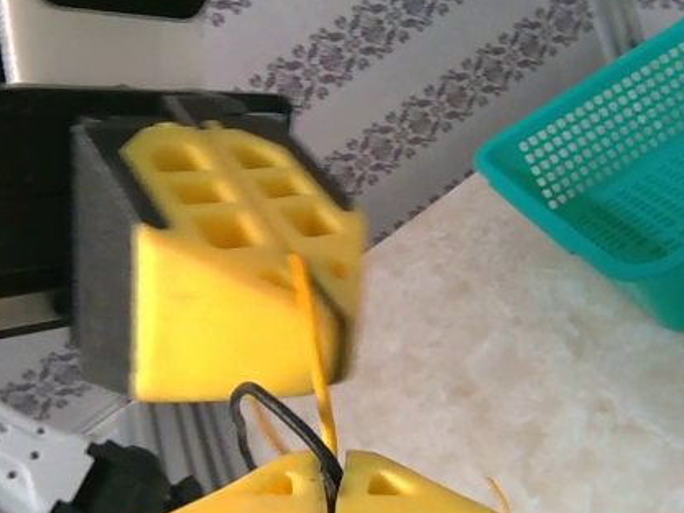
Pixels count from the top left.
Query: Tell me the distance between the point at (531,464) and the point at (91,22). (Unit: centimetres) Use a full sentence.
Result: The vector from the point at (531,464) to the point at (91,22) has a length of 43.0 centimetres.
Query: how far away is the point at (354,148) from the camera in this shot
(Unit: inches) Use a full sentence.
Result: The camera is separated from the point at (354,148) by 31.7 inches.
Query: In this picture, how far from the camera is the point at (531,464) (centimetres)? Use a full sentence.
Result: Looking through the camera, the point at (531,464) is about 47.2 centimetres away.
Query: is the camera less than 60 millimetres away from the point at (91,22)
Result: no
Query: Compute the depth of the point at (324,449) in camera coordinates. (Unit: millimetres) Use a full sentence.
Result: Along the camera's viewing axis, the point at (324,449) is 90 millimetres out.
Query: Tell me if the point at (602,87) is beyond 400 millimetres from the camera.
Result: yes
